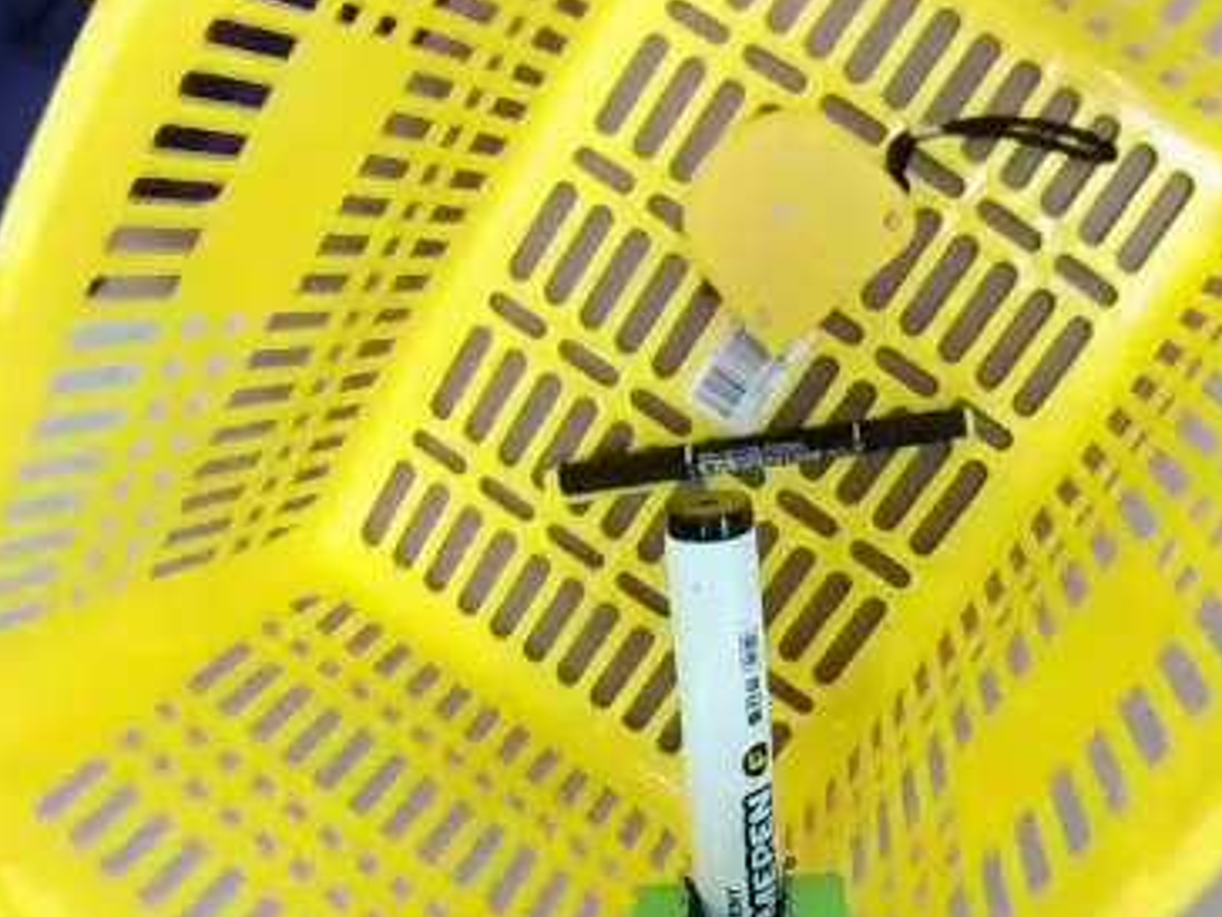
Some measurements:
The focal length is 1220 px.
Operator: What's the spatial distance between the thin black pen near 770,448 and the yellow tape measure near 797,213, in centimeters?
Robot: Looks like 7.2 cm.
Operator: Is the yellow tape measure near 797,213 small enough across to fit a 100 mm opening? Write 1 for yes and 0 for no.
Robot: 1
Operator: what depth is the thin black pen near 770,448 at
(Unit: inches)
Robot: Close to 14.3 in.
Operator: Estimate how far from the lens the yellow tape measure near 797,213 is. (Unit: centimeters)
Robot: Its depth is about 32.8 cm.
